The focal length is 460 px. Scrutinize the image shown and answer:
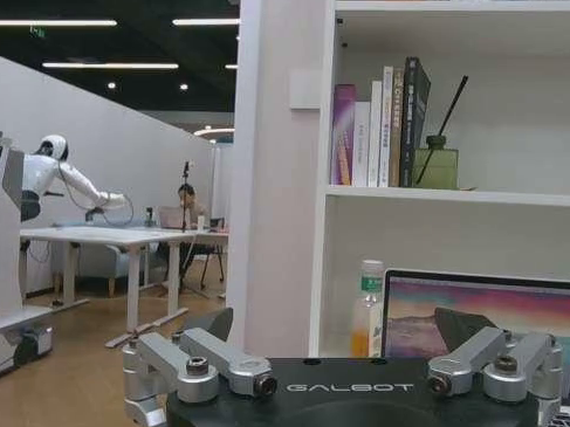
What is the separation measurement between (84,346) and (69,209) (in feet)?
5.21

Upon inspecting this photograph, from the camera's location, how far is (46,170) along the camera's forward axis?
2848 mm

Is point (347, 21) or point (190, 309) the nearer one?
point (347, 21)

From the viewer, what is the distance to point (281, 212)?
112.9 cm

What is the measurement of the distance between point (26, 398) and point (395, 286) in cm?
232.3

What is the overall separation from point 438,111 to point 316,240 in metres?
0.45

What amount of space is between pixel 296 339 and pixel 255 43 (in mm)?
726

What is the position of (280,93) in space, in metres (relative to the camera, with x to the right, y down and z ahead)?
(-0.010, -0.293, 1.122)

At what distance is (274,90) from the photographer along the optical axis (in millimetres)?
1125

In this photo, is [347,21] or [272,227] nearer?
[347,21]

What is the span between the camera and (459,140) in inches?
40.98

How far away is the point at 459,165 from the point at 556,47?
0.32 meters

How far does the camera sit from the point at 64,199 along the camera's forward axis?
417.9cm

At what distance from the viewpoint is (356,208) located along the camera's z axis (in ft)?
3.56

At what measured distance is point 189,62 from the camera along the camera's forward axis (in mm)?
5867

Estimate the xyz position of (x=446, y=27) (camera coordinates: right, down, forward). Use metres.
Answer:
(0.319, -0.367, 0.889)

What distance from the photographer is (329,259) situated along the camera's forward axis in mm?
1006

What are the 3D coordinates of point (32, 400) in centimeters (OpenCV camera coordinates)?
(-123.3, 91.6, 231.9)

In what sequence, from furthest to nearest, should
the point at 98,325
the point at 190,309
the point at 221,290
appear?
the point at 221,290
the point at 190,309
the point at 98,325

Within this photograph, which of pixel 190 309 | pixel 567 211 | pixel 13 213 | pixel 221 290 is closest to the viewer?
pixel 567 211

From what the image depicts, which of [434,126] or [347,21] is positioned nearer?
[347,21]

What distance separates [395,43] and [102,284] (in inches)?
174.20

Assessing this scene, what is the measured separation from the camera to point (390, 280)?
0.72 meters
